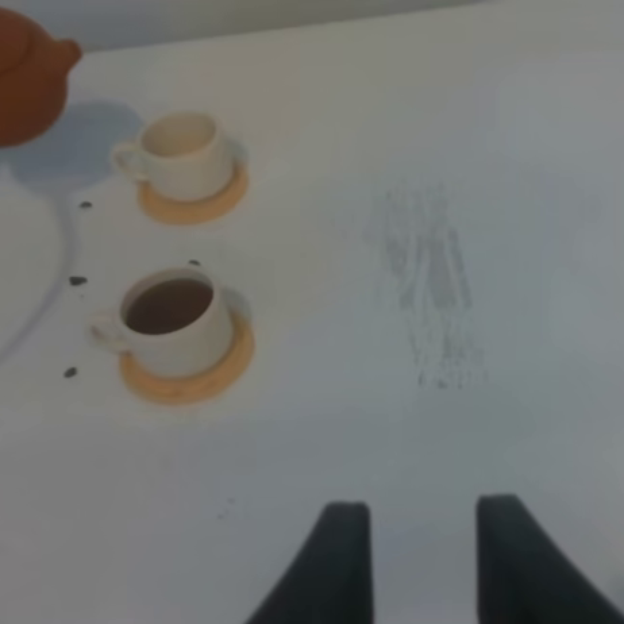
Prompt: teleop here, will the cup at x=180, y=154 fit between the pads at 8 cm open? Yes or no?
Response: Yes.

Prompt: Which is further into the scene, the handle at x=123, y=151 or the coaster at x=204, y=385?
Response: handle

